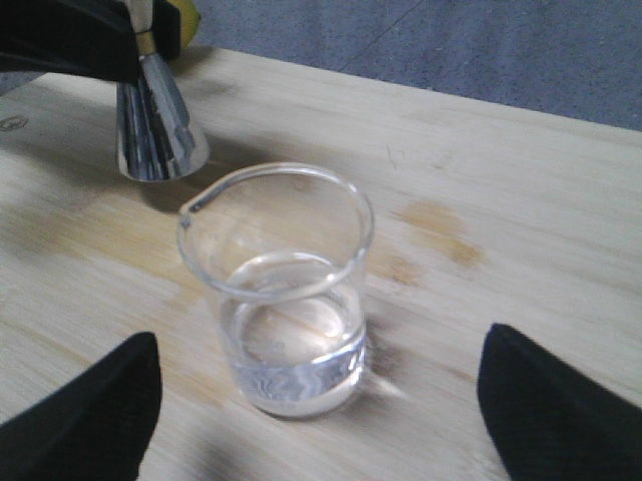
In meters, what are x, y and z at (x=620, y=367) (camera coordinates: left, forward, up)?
(-0.093, 0.155, -0.043)

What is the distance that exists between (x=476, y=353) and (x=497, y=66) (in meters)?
0.263

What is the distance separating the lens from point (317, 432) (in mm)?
143

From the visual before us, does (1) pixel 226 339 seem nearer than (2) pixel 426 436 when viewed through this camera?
No

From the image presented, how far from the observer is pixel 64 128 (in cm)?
28.1

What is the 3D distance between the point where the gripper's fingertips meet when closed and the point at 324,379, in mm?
41

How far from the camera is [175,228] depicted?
0.214 meters

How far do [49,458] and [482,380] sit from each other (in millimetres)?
90

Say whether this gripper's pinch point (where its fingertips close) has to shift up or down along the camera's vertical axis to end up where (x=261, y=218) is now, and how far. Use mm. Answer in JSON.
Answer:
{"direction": "up", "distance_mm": 36}

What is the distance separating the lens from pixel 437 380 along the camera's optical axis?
15.4 cm

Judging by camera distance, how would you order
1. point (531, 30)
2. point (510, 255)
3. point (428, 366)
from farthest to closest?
point (531, 30), point (510, 255), point (428, 366)

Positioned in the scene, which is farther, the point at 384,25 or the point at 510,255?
the point at 384,25

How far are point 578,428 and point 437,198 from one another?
0.494ft

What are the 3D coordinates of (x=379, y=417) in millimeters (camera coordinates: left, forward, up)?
(-16, 146, -55)

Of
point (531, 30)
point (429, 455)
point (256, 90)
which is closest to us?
point (429, 455)

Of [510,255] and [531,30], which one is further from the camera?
[531,30]

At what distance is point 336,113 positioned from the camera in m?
0.281

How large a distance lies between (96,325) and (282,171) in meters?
0.092

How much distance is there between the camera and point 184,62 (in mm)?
340

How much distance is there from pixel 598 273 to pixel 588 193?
0.162 feet

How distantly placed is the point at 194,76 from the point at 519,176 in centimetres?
21.3

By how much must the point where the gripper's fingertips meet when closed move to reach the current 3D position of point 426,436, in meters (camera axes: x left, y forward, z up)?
(-0.028, 0.024, -0.027)

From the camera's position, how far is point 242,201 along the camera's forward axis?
0.149 metres

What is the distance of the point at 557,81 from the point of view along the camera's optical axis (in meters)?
0.336

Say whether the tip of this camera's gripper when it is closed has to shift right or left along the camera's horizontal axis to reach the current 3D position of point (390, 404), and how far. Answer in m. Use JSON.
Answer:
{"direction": "right", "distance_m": 0.019}

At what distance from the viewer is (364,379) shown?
0.155 m

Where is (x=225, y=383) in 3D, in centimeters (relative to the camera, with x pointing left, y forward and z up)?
(3.1, 15.6, -4.8)
